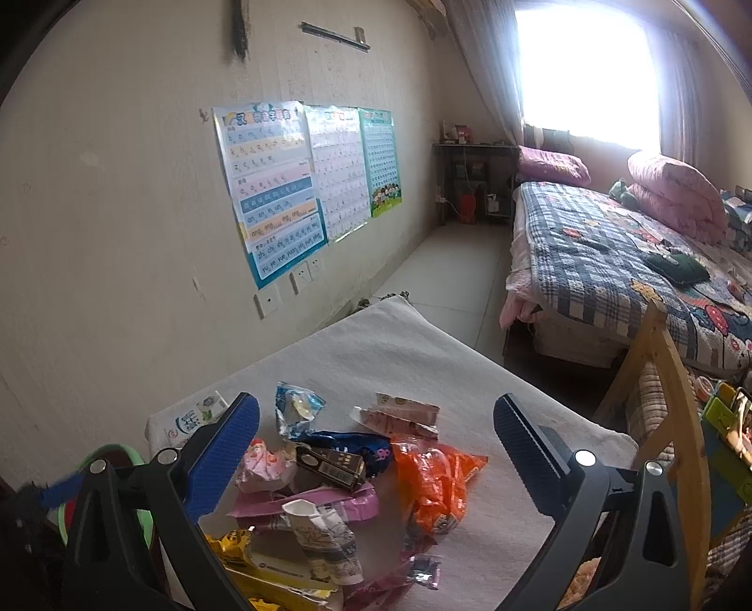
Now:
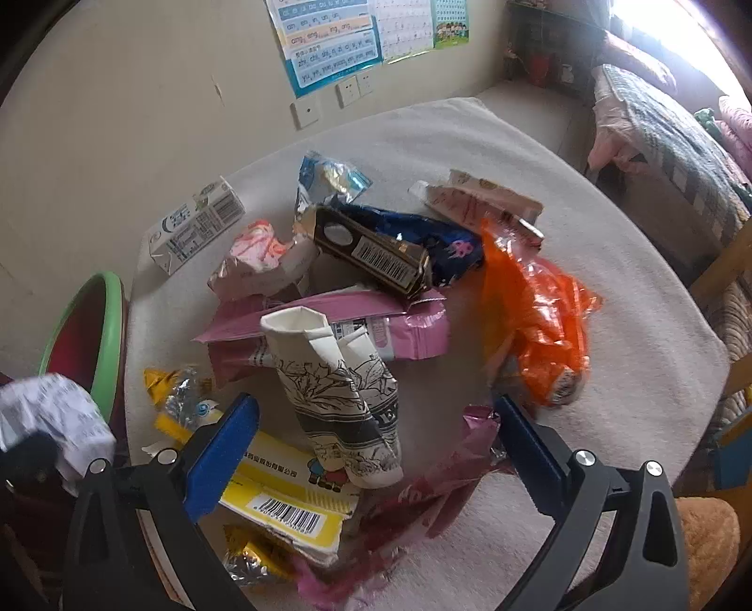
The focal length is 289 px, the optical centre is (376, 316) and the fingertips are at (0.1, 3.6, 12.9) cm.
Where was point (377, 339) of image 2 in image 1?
[338, 512]
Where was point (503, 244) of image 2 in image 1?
[405, 450]
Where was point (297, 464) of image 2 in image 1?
[303, 571]
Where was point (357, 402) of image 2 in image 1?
[333, 543]
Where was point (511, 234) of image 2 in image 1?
[413, 439]
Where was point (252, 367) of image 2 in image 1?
[270, 529]
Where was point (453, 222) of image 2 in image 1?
[378, 433]
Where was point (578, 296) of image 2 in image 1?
[458, 468]
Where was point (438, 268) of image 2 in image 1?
[370, 467]
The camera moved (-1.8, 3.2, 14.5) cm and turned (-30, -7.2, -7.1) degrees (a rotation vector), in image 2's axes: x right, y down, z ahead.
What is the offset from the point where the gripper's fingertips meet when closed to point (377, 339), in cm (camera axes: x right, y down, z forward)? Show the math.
Match in image 1: (338, 512)
Lens distortion: too large to triangulate
Estimated depth ≈ 15.2 cm
Right of the camera = (x - centre x) · depth / focal length = (377 - 376) · 15.2 / 289 = 0.1 cm
Down from the camera = (y - centre y) · depth / focal length = (339 - 316) · 15.2 / 289 = 1.2 cm
Offset = (right, down, depth) - fingertips = (0.1, 1.2, 15.2) - (0.1, 3.6, 12.9) = (0.0, -2.4, 2.3) cm
Between the fingers? no
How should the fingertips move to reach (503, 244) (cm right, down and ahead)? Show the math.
Match in image 1: (405, 450)
Lens distortion: too large to triangulate
Estimated depth ≈ 16.2 cm
Right of the camera ≈ 7.8 cm
Down from the camera ≈ -4.5 cm
Offset = (right, down, depth) - fingertips = (7.8, -4.5, 16.2) - (0.1, 3.6, 12.9) = (7.7, -8.1, 3.3) cm
Between the fingers? no
